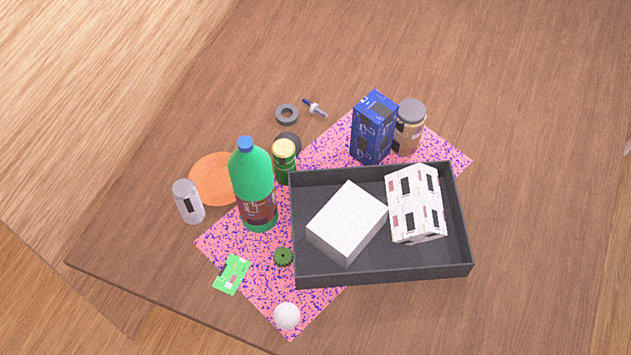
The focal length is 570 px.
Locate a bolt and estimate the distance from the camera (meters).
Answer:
(317,110), 1.466 meters

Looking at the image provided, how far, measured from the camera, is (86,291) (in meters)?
1.514

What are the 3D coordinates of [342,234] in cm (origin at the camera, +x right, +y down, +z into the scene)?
(5.9, 12.4, 122.6)

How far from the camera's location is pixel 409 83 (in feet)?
5.035

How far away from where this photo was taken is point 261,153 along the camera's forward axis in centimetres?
110.9

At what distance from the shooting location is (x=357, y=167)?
131.3 cm

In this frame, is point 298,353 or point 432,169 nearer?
point 298,353

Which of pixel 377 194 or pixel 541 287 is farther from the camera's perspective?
pixel 377 194

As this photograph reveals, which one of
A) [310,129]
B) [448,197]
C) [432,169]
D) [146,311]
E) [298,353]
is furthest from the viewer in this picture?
[146,311]

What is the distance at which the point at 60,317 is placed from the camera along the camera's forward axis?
1.958 m

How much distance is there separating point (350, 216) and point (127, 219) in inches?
20.69

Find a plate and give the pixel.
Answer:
(213,179)

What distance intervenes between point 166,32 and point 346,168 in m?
0.591

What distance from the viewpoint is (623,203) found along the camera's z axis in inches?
85.50

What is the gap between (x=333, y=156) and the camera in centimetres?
141.7

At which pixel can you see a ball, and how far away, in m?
(286, 315), 1.156 m

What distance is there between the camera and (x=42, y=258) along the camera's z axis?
4.233 ft

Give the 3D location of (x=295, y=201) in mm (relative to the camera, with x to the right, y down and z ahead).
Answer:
(-48, 58, 1349)

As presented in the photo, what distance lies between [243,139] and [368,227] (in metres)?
0.351

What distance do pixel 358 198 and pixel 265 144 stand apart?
0.307m
